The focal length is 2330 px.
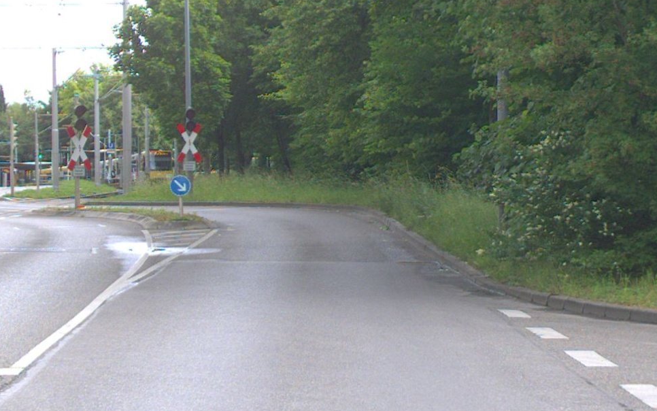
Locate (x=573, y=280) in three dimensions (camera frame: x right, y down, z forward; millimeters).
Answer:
(2731, 830, 25951)

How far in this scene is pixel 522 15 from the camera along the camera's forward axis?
99.9 ft

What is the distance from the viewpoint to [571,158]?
26714 millimetres

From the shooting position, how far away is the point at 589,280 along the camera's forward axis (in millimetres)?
26064

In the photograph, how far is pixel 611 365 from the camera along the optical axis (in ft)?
57.5

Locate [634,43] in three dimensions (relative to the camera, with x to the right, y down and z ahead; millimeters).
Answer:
(3441, -1811, 26170)

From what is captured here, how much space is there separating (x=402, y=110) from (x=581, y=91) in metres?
22.5

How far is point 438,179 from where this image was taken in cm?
4799

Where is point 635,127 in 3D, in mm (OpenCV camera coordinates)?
(3436, -867, 26091)

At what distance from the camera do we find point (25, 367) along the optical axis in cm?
1698

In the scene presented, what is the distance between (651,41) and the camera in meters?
24.9

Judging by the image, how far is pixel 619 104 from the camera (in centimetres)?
2644

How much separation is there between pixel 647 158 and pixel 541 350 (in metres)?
8.94

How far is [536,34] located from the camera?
2642 centimetres

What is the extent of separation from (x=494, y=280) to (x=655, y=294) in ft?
14.3
